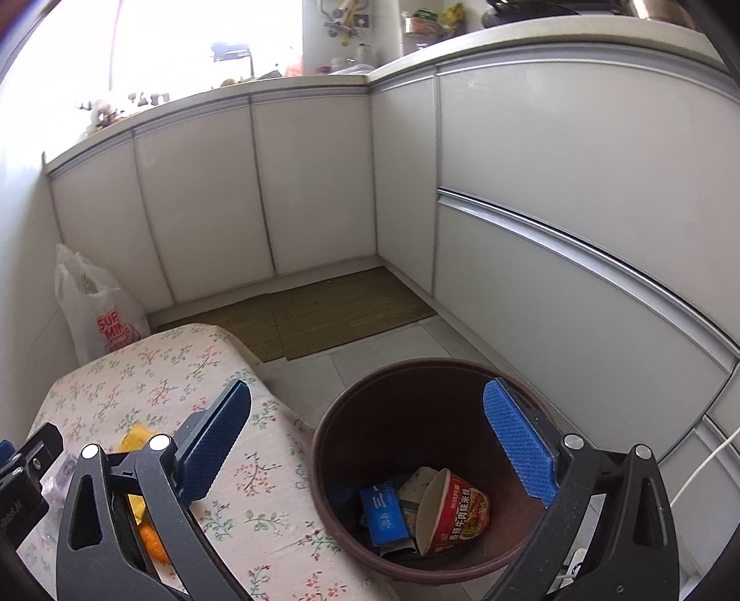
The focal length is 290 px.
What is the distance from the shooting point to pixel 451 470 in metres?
0.430

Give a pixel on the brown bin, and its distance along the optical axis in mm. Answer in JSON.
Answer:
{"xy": [430, 465], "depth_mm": 453}

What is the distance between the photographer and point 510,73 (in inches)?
13.66

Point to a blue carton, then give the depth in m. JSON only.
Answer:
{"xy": [385, 514], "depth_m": 0.348}

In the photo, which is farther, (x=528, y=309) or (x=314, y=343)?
(x=314, y=343)

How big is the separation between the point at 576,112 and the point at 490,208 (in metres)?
0.275

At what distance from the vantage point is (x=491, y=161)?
0.481 meters

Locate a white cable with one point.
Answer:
(711,456)

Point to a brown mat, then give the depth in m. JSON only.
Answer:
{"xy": [331, 311], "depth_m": 0.967}

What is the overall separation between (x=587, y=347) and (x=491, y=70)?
53.4 centimetres

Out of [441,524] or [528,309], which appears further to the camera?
[528,309]

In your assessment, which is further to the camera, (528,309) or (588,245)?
(528,309)

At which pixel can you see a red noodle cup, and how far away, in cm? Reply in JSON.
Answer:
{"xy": [455, 509], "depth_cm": 31.7}

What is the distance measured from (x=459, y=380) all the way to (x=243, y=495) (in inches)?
11.35

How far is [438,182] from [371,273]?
57.6cm

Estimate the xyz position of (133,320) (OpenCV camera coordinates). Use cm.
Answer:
(-80.0, 6.6, 73.0)

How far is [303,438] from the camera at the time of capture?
1.178 feet

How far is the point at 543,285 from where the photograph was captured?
0.453m

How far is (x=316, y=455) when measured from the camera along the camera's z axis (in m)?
0.243

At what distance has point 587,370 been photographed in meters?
0.382

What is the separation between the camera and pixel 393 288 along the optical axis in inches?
42.39

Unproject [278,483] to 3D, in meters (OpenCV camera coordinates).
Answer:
(-0.094, 0.187, 0.242)
